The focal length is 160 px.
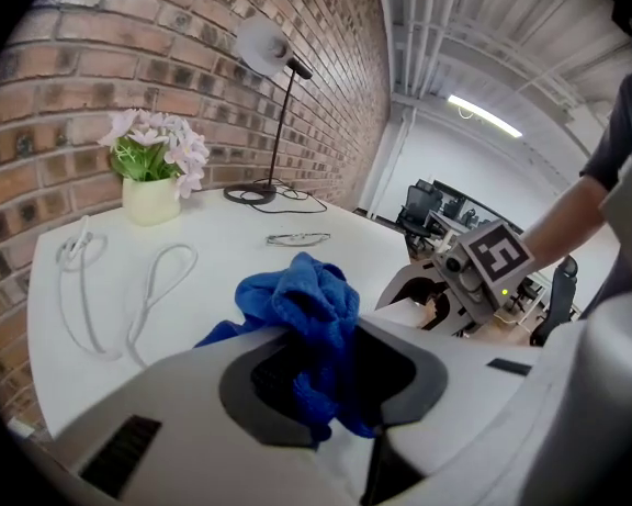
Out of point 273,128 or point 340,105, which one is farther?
point 340,105

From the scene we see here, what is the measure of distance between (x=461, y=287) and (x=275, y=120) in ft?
2.382

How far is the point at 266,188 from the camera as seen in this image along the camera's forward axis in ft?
1.759

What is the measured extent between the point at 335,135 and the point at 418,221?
7.209 ft

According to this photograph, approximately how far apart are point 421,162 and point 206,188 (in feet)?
12.114

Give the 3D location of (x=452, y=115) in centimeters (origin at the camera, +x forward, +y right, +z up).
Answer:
(168.4, 230.4, 229.4)

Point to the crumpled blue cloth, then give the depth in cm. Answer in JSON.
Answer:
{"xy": [306, 296], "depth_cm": 9.5}

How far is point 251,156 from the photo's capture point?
51.5 centimetres

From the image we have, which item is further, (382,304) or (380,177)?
(380,177)

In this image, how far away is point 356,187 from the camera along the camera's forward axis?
249.4 centimetres

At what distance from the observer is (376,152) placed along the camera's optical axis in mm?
2876

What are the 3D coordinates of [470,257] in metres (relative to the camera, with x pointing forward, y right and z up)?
(0.135, 0.163, -0.009)

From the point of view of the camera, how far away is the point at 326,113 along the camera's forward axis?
75.5 cm

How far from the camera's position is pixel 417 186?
7.597 ft

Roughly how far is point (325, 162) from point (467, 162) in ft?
11.219

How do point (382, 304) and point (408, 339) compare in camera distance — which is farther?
point (382, 304)

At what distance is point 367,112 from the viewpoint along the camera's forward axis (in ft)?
4.340

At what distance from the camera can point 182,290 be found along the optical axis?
0.168 meters
